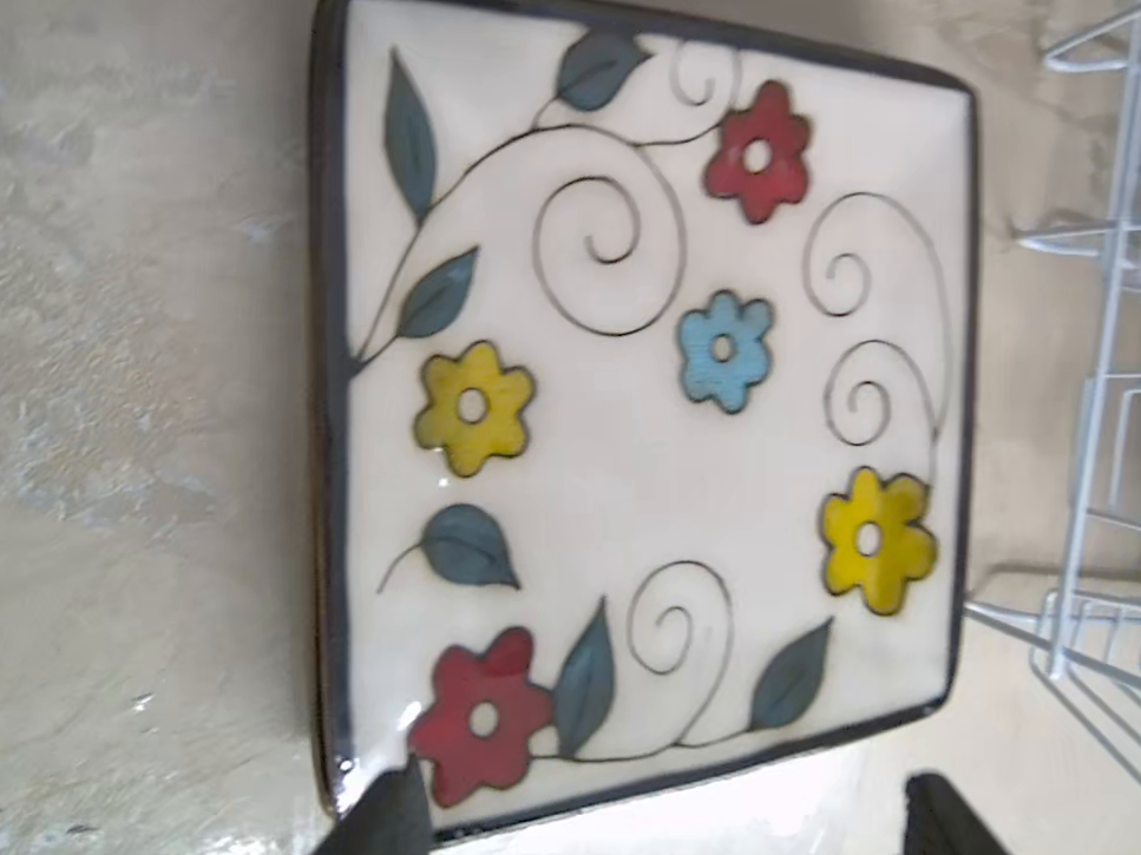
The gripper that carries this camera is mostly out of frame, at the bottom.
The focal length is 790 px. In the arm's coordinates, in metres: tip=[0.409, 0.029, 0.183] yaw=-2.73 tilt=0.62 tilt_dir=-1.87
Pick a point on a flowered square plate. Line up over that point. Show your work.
Flowered square plate: at (649, 216)
Where the gripper would land: (444, 566)
Gap right in the picture ≈ 0.060 m
Gap up in the picture ≈ 0.092 m
Picture right, in the arm's axes = (cos(yaw), sin(yaw)) = (cos(-2.73), sin(-2.73)) = (-0.916, -0.400)
Picture up, in the arm's axes = (-sin(yaw), cos(yaw)) = (0.400, -0.916)
Move = gap right × picture right + gap up × picture up = 0.060 × (-0.916, -0.400) + 0.092 × (0.400, -0.916) = (-0.018, -0.108) m
Goal = tip + move = (0.409, 0.029) + (-0.018, -0.108) = (0.391, -0.079) m
Length of the move = √((-0.018)² + (-0.108)²) = 0.109 m
Already lined up (within 0.02 m)? 0.109 ≥ 0.02, so no
